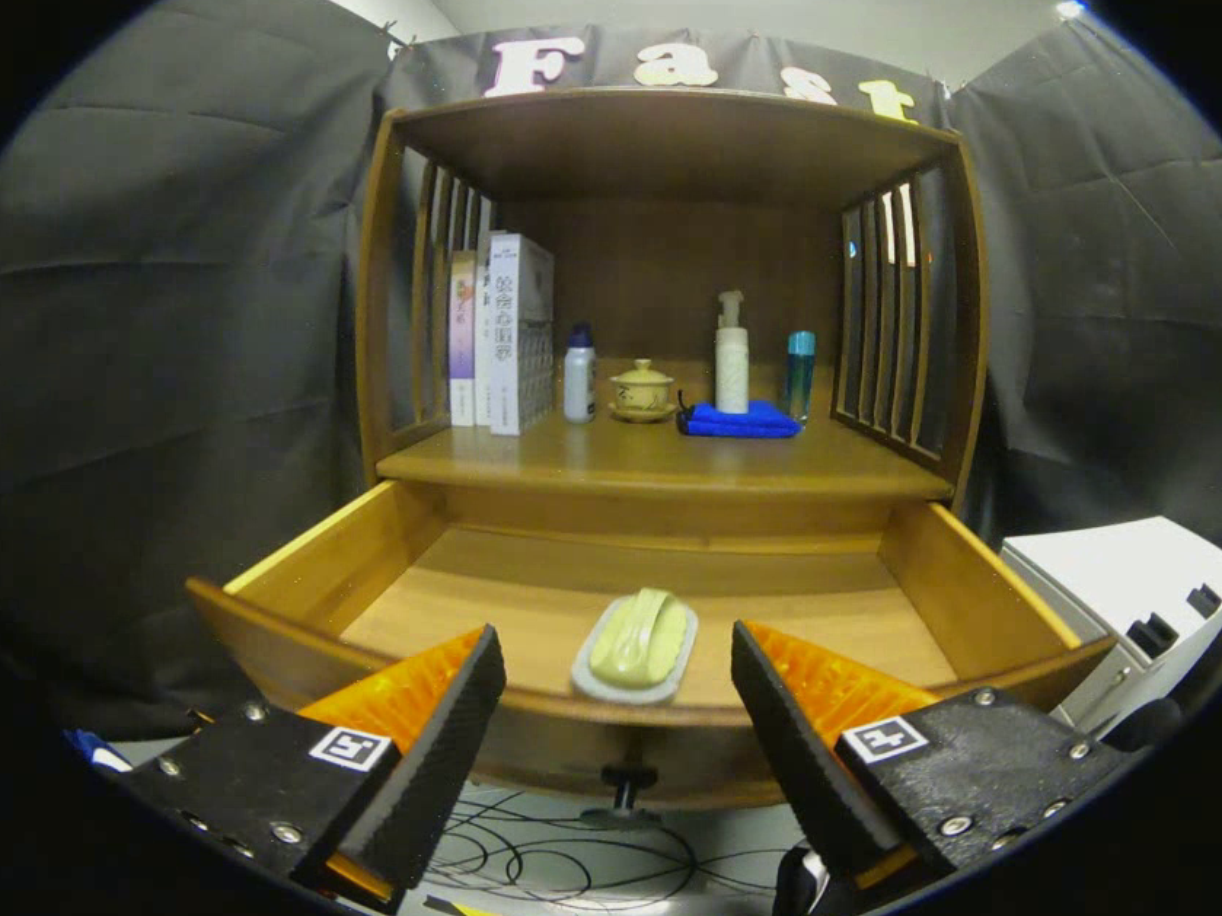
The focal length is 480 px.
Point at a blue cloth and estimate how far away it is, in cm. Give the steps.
Position in the image: (761, 421)
Opposite edges: (682, 419), (791, 419)
Span in the image = 791 - 682 = 109 px
Physical span: about 12.8 cm
Distance from the camera = focal length * physical span / span in the image = 480 * 12.8 / 109 = 56.4 cm
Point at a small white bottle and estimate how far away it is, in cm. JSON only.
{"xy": [578, 358], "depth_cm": 56.2}
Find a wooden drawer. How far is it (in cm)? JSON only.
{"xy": [437, 559], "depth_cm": 43.5}
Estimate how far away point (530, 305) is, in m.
0.525
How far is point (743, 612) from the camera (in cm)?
35.9
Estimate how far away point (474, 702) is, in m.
0.104
